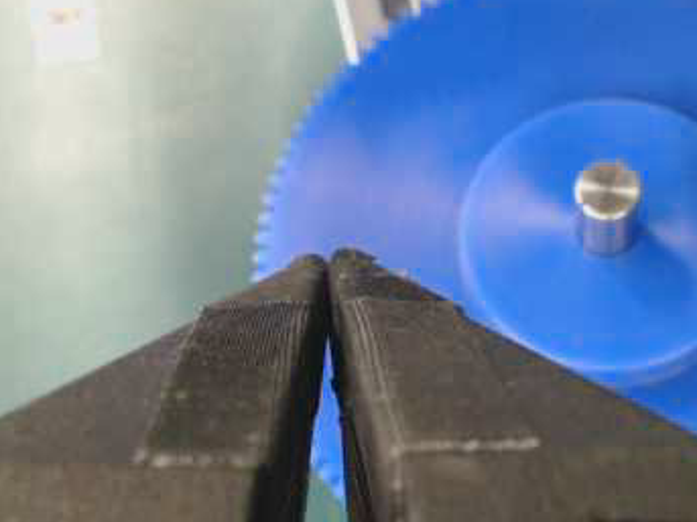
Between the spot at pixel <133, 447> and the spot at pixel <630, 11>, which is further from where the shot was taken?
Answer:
The spot at pixel <630, 11>
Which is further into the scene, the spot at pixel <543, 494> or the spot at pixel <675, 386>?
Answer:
The spot at pixel <675, 386>
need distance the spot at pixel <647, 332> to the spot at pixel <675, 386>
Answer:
Approx. 1.4 cm
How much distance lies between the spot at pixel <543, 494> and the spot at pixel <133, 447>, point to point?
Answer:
Approx. 2.7 cm
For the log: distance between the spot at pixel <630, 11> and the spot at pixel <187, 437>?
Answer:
Approx. 22.9 cm
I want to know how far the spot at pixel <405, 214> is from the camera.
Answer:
Approx. 28.5 cm
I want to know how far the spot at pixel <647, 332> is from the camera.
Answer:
Approx. 25.7 cm
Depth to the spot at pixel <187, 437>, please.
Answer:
Approx. 9.0 cm
